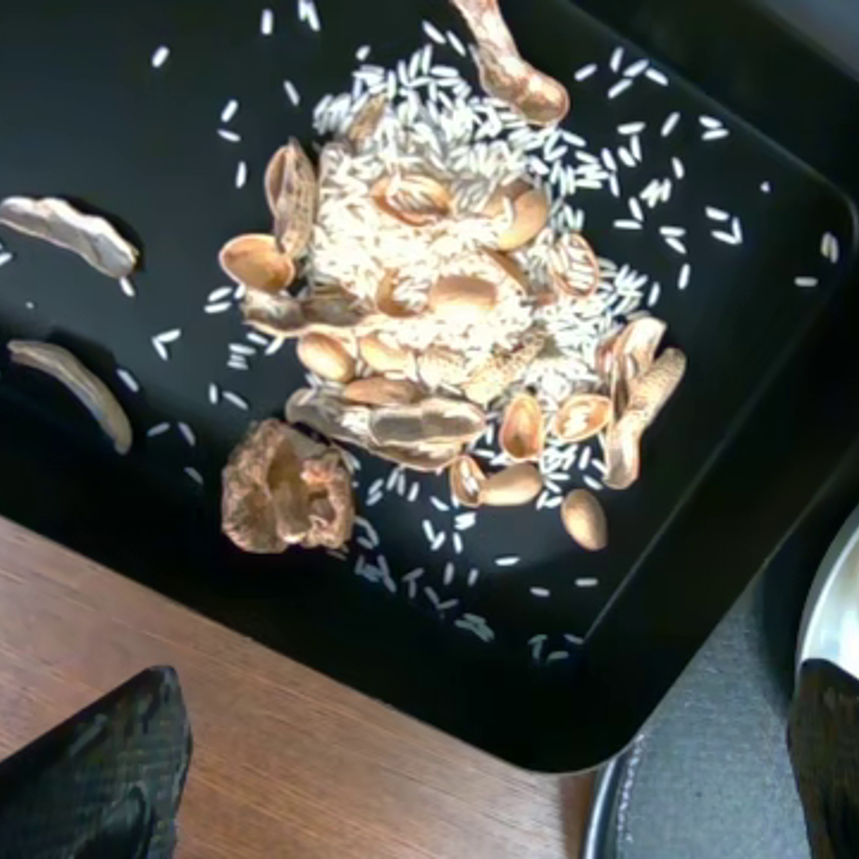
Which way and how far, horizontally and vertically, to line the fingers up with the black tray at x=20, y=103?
Just 12.1 cm to the left and 6.1 cm up.

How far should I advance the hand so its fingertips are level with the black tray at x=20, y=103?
Estimated 14.1 cm.

